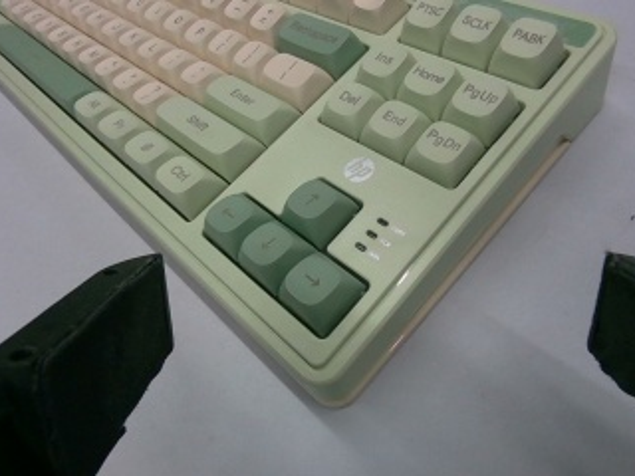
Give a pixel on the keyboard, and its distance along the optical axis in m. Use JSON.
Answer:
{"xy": [316, 149], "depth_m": 0.146}

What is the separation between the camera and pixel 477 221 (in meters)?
0.124

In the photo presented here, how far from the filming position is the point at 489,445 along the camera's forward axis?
4.27 inches

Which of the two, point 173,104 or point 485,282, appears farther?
point 173,104

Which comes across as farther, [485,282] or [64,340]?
[485,282]

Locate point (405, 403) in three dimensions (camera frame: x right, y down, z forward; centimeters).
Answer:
(2.5, 4.6, 11.9)

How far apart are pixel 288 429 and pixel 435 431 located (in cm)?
4.1

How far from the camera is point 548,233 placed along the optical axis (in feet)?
0.446

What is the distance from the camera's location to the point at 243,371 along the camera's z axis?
0.444 feet

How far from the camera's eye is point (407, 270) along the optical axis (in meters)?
0.116

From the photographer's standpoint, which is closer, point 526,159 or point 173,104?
point 526,159

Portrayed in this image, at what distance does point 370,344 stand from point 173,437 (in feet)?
0.221

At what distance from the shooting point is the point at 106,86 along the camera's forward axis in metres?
0.196

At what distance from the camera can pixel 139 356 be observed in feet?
0.266

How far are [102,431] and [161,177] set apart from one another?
0.098 meters

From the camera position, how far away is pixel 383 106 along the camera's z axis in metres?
0.140

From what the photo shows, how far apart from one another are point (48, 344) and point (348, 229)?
3.22 inches

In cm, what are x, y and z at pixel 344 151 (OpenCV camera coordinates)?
(0.9, -2.9, 14.2)
